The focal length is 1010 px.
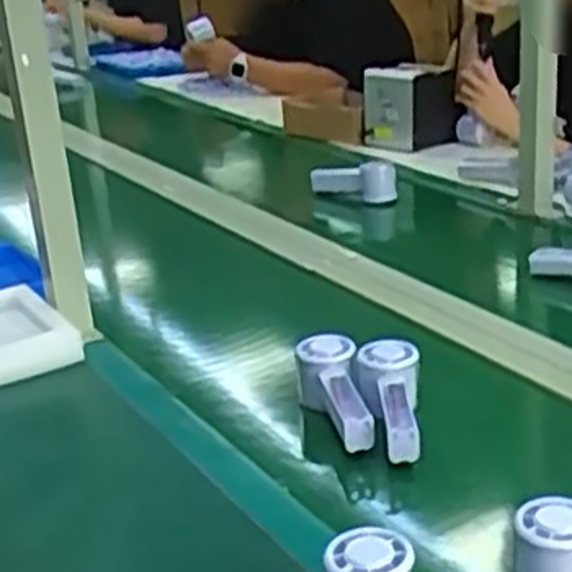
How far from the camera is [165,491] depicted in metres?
0.913

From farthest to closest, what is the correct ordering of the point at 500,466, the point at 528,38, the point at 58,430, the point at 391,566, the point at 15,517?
1. the point at 528,38
2. the point at 500,466
3. the point at 58,430
4. the point at 15,517
5. the point at 391,566

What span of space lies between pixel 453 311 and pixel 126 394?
1.398 ft

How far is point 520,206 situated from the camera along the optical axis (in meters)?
1.602

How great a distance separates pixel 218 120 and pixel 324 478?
169.1 cm

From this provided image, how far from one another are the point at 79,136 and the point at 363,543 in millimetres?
1676

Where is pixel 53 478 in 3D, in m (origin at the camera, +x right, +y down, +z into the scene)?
(-0.214, 0.177, 0.944)

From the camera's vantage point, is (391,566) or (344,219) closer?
(391,566)

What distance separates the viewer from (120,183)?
224.9 centimetres

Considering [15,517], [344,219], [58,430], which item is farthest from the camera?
[344,219]

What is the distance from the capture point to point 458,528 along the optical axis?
1.395m

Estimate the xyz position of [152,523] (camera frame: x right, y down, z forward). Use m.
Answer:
(-0.118, 0.211, 0.899)

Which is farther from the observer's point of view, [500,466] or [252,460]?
[500,466]

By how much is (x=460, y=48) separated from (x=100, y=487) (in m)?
1.332

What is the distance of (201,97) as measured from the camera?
105.56 inches

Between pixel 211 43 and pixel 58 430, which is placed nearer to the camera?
pixel 58 430

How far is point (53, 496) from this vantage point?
3.010 ft

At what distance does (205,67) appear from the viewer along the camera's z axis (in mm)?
2586

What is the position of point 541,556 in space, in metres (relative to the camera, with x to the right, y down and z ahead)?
(0.173, 0.183, 0.668)

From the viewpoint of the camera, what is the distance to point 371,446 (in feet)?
2.941

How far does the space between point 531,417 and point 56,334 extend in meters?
0.595

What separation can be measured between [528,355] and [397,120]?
34.24 inches

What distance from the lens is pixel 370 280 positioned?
1279 mm
